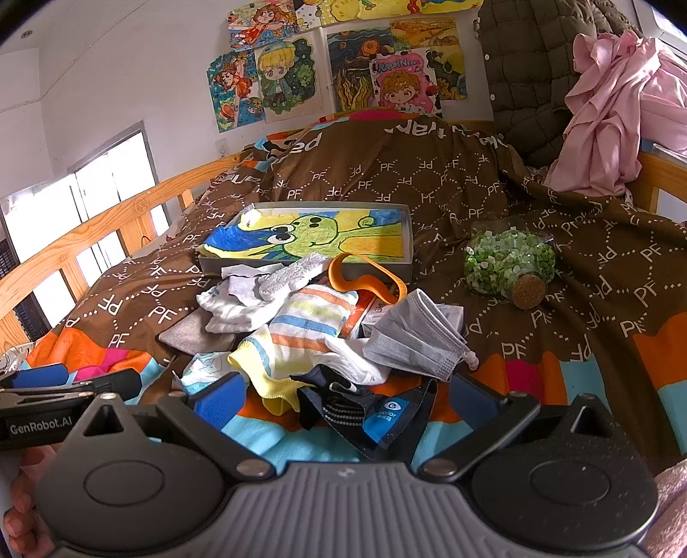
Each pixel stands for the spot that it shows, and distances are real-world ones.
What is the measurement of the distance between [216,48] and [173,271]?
1.237 m

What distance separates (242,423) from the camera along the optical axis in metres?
0.265

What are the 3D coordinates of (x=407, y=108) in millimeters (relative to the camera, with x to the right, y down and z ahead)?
(230, -732, 1060)

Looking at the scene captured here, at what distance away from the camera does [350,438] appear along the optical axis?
0.230 meters

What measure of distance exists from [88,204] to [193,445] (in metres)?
2.486

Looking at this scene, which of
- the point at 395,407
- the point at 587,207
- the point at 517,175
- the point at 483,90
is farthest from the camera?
the point at 483,90

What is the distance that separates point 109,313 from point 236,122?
1170 mm

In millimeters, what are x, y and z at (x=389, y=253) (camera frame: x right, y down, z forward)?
(72, -76, 538)

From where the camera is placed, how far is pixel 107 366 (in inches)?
12.28

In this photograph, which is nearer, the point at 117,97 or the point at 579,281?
the point at 579,281

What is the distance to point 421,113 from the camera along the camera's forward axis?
1059mm

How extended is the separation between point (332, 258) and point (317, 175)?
432 millimetres

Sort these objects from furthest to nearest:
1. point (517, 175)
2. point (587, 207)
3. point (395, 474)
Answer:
1. point (517, 175)
2. point (587, 207)
3. point (395, 474)

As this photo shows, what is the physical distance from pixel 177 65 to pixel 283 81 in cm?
59.1

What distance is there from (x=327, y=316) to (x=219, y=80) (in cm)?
136.6

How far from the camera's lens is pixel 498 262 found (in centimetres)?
37.6

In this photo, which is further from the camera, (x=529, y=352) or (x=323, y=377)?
(x=529, y=352)

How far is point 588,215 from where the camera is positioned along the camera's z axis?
1.259ft

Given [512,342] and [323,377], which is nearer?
[323,377]

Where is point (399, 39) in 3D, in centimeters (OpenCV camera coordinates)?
(19.8, -98.8, 90.9)

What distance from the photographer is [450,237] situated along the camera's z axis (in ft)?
1.758

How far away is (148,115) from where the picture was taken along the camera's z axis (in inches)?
47.87

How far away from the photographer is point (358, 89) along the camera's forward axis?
1.054 meters
